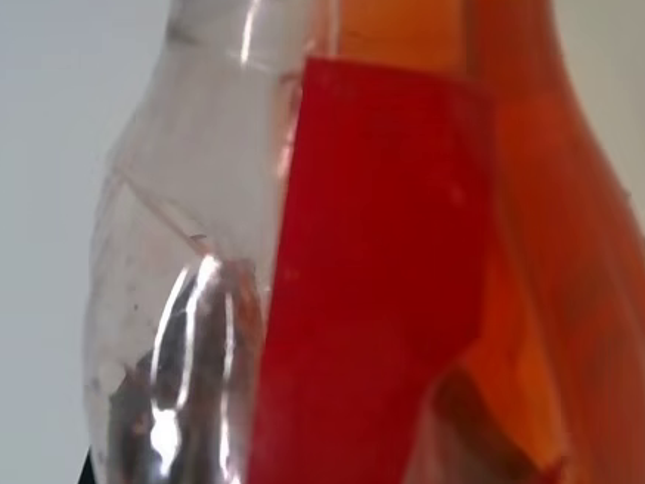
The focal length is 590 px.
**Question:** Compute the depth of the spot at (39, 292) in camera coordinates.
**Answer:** 26.1 cm

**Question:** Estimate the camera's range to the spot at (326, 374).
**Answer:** 10.9 cm

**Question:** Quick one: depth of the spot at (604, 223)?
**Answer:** 22.8 cm

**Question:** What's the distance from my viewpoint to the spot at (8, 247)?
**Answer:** 25.9 cm

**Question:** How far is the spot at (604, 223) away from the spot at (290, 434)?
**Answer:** 18.5 cm

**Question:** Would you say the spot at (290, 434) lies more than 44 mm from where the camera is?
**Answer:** yes

